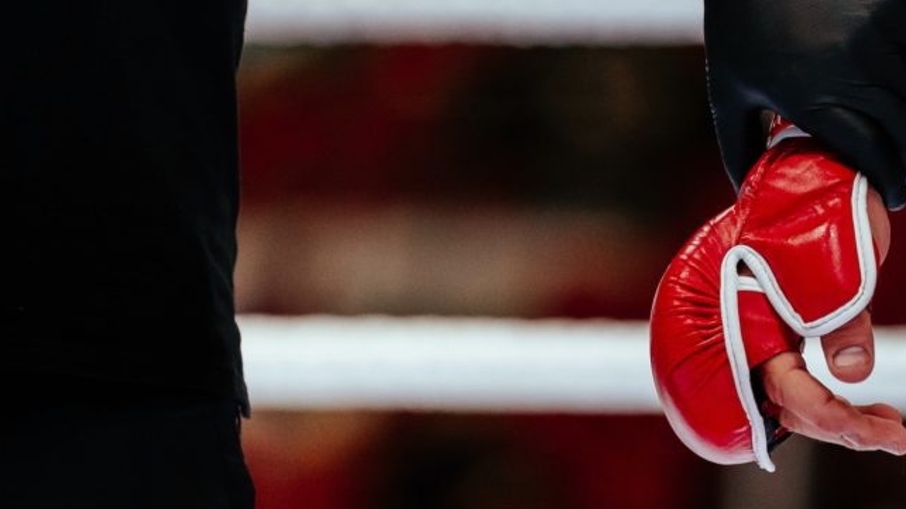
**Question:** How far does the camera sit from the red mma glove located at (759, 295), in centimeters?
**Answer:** roughly 106.9 centimeters

